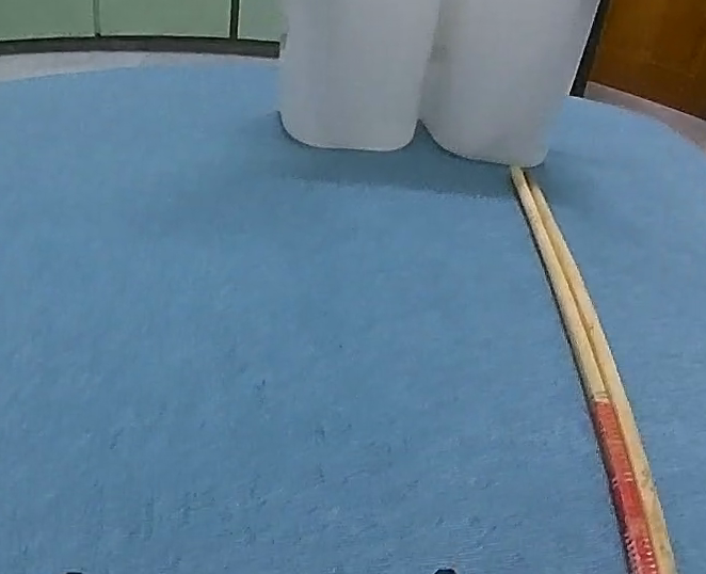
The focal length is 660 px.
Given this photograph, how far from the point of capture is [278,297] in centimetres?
20.7

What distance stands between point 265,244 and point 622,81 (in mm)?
2859

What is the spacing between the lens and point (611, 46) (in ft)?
8.35

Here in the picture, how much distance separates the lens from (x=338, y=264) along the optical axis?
22.8 centimetres

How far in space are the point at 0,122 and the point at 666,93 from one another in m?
2.97

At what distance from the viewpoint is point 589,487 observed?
0.17 m

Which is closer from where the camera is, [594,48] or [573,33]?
[573,33]

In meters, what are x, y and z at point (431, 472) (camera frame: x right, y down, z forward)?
(0.021, 0.046, 0.161)

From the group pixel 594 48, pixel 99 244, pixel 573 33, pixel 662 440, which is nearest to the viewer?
pixel 662 440

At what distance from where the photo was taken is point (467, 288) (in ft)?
0.75

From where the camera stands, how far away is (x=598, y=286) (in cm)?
25.0

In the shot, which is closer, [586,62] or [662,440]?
[662,440]

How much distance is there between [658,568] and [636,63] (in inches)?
115.02

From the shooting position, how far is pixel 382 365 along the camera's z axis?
19.0 centimetres

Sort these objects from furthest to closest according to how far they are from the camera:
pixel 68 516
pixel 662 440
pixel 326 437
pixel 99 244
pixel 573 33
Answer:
pixel 573 33 > pixel 99 244 > pixel 662 440 > pixel 326 437 > pixel 68 516

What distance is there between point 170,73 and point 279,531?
0.31 metres

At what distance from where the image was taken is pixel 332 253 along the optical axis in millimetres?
233

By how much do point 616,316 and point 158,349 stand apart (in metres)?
0.17

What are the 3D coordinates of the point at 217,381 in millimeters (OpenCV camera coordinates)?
(-37, 25, 174)

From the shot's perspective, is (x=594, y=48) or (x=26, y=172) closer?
(x=26, y=172)

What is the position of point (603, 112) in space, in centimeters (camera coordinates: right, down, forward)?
(18.7, -13.5, 45.4)

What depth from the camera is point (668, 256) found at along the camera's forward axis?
287 millimetres

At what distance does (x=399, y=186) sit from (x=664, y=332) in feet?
0.42
